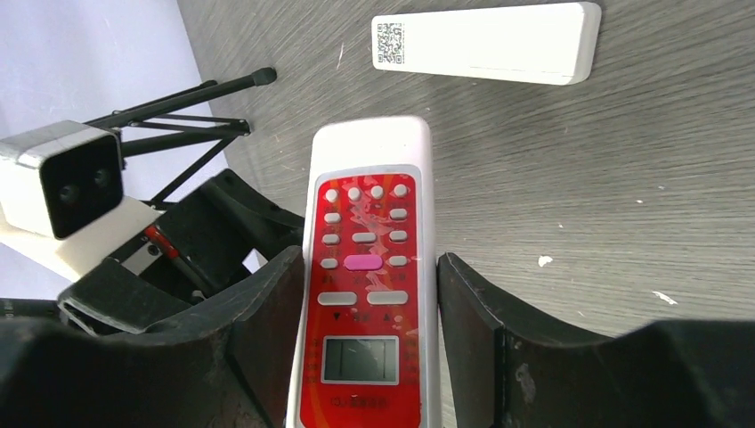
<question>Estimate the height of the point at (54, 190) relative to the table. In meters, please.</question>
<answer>Measured up from the table, the point at (54, 190) is at 0.220m.</answer>
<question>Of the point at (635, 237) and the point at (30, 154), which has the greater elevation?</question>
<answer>The one that's higher is the point at (30, 154).</answer>
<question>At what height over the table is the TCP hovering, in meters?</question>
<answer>The fingertips are 0.131m off the table.</answer>
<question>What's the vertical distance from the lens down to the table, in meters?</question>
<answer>The camera is 0.208m above the table.</answer>
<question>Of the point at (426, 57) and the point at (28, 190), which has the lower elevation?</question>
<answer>Of the point at (426, 57) and the point at (28, 190), the point at (426, 57) is lower.</answer>
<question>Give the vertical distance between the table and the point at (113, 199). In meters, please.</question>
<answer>Relative to the table, the height of the point at (113, 199) is 0.200m.</answer>
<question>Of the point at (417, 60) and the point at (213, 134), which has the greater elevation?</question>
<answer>Of the point at (417, 60) and the point at (213, 134), the point at (213, 134) is higher.</answer>
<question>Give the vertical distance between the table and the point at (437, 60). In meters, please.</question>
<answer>The point at (437, 60) is 0.022m above the table.</answer>
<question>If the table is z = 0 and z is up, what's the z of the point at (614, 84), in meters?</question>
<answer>Relative to the table, the height of the point at (614, 84) is 0.000m.</answer>
